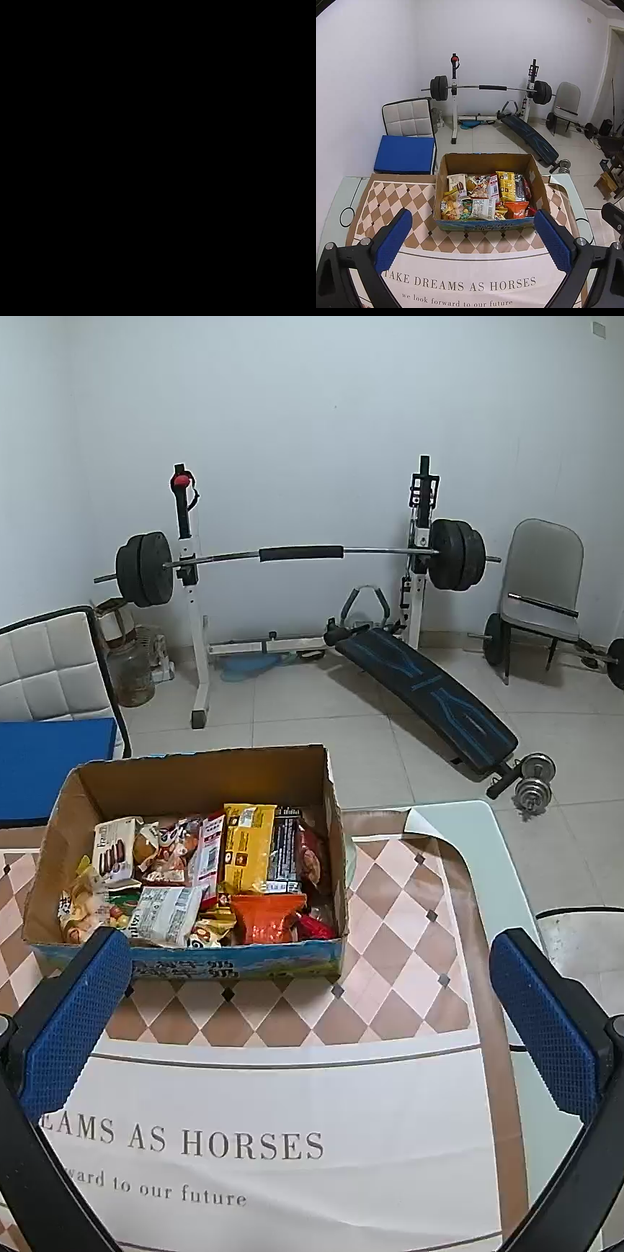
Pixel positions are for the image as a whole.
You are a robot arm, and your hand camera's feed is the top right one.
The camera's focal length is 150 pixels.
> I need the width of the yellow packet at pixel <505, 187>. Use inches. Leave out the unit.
2.2
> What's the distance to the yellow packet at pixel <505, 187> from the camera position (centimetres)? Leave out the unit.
51.4
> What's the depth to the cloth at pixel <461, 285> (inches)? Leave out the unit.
12.9
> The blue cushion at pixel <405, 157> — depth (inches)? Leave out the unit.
38.4
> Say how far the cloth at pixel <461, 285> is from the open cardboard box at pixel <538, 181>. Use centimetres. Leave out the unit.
41.3
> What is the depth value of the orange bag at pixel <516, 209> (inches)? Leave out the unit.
17.6
